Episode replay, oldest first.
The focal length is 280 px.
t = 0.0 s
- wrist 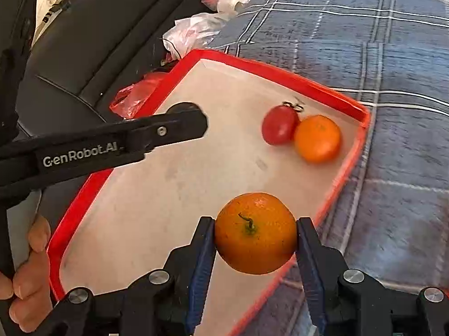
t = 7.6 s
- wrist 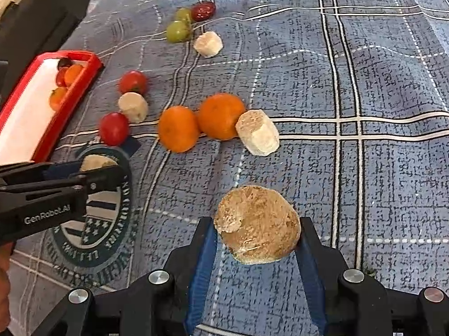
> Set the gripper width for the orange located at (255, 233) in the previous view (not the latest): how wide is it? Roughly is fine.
33 millimeters, roughly.
